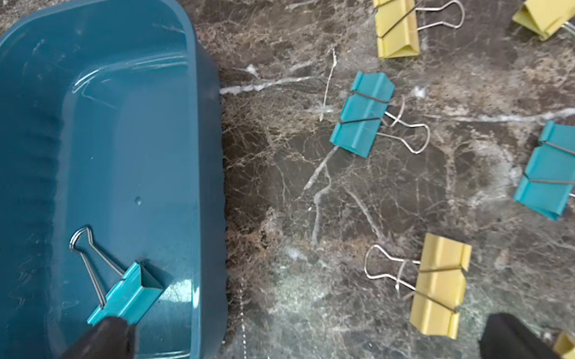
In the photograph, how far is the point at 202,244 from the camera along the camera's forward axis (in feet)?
0.680

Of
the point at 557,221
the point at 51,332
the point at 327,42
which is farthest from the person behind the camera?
the point at 51,332

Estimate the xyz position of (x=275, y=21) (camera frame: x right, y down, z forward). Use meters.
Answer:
(-0.009, -0.117, 0.276)

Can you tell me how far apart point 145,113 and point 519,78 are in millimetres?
272

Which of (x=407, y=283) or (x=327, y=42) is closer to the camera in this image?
(x=407, y=283)

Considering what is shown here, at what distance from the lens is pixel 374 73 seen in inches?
9.38

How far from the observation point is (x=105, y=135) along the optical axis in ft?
0.978

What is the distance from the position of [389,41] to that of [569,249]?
0.160m

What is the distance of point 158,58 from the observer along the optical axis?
0.294 metres

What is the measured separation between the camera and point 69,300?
287mm

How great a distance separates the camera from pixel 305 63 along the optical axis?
0.266 metres

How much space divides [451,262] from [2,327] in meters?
0.288

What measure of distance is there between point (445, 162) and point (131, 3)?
0.232 m

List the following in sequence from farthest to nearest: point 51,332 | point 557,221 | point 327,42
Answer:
point 51,332
point 327,42
point 557,221

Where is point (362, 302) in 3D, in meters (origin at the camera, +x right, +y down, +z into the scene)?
(0.048, 0.071, 0.243)

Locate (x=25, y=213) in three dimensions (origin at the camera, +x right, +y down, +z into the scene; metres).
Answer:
(-0.185, 0.020, 0.273)

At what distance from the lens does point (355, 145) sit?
0.783 ft

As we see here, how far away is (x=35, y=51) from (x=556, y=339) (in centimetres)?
37.8

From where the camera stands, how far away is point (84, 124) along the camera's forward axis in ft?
0.990

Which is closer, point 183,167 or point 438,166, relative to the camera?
point 438,166

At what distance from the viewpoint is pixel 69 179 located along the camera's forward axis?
0.978 ft

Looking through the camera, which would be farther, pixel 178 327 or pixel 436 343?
pixel 178 327

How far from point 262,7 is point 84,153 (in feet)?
0.587
